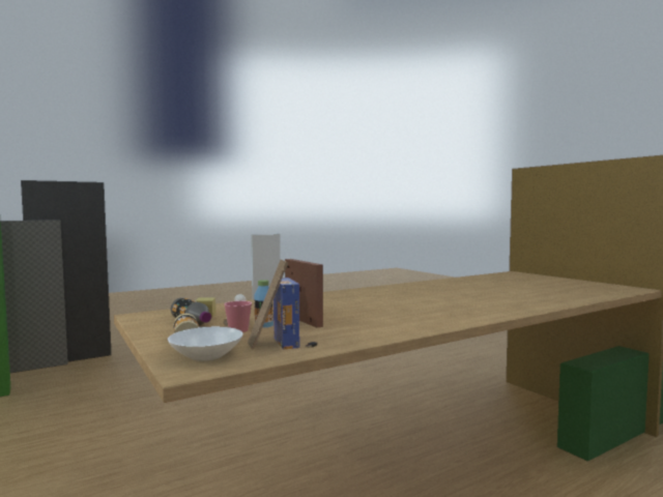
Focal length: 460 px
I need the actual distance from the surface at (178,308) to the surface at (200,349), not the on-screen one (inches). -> 16.3
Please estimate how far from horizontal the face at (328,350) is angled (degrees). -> 2
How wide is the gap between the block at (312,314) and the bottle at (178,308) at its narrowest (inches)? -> 9.3
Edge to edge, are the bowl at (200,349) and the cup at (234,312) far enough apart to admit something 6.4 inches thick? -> no
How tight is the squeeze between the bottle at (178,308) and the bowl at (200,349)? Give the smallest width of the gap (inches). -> 6.2
